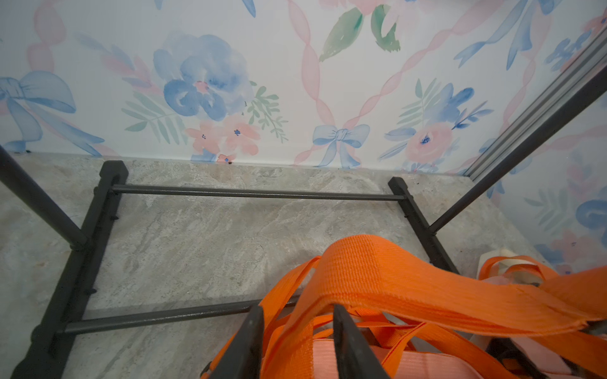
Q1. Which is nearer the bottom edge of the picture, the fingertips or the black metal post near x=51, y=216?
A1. The fingertips are nearer the bottom of the picture than the black metal post near x=51, y=216.

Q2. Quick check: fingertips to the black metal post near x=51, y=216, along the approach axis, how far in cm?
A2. The remaining forward travel before the fingers are even with the black metal post near x=51, y=216 is 12.5 centimetres.

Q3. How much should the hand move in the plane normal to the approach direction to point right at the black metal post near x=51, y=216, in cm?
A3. In the gripper's frame, pointing the fingers straight at the black metal post near x=51, y=216 calls for a shift of 25.9 centimetres left and 3.2 centimetres down.

